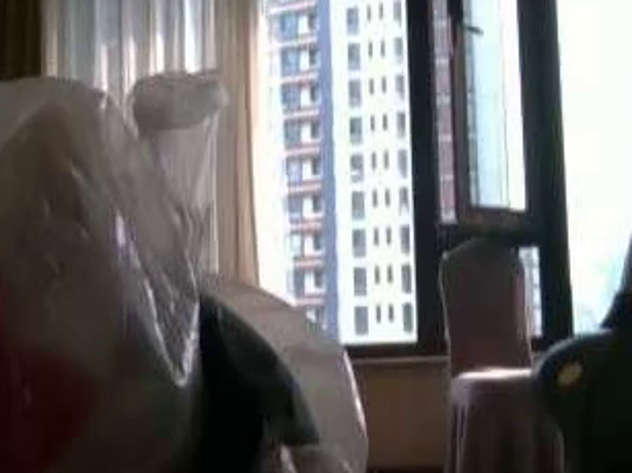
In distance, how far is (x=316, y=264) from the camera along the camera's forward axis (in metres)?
3.471

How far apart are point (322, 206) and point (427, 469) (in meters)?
1.123

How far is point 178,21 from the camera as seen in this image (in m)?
3.518

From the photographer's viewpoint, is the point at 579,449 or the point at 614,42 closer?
the point at 579,449

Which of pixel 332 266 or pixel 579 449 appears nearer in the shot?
pixel 579 449

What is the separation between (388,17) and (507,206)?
964 millimetres

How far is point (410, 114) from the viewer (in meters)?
3.490

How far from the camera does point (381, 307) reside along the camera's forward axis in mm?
3397

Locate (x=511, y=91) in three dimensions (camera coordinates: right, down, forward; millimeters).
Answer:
(962, -535, 3414)

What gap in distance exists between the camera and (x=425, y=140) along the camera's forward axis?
3471 mm

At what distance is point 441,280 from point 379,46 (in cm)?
102.6

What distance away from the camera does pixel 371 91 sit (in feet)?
11.601

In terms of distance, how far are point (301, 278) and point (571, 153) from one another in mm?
1408

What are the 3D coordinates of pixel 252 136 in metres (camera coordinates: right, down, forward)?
(-0.326, -0.368, 3.344)

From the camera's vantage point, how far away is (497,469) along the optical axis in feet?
8.346

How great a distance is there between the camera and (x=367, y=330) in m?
3.396

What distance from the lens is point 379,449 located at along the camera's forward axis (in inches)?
119.83

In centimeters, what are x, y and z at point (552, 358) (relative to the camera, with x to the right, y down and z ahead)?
(79.1, 31.3, 228.2)

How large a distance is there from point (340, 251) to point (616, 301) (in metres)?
1.454

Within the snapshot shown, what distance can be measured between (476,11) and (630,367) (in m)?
1.605
